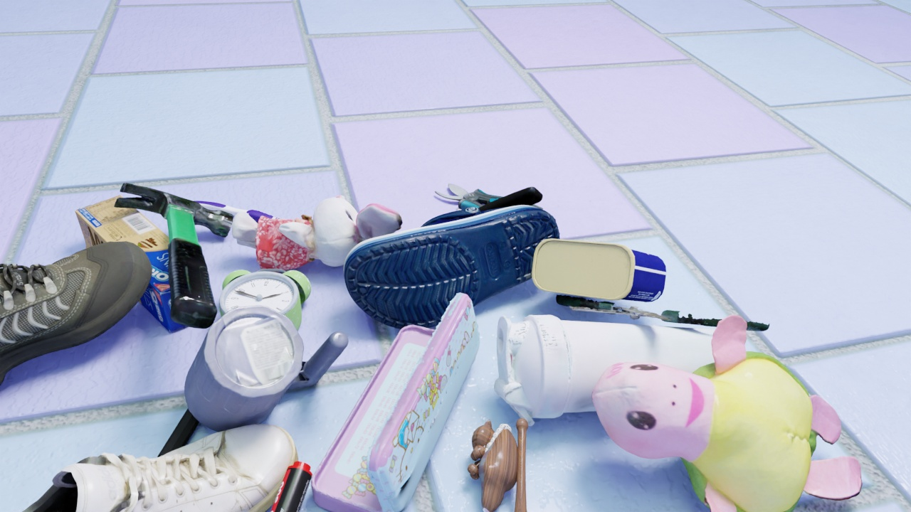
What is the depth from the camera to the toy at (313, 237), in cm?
75.7
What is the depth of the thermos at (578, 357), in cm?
61.2
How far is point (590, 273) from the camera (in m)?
0.675
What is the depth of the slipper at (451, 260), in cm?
72.8
